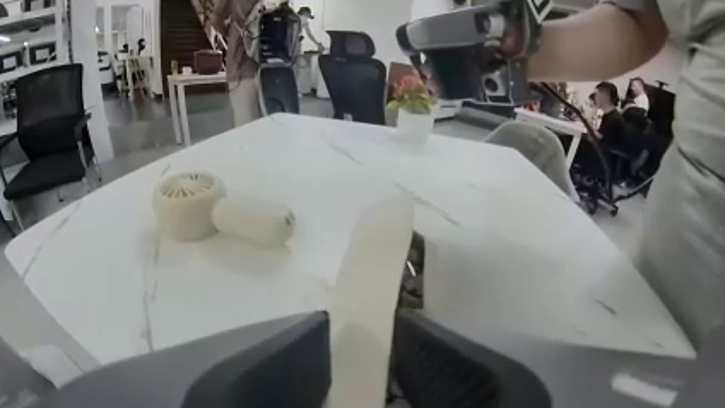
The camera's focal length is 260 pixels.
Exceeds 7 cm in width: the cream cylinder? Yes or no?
no
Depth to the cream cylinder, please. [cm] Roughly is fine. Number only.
20
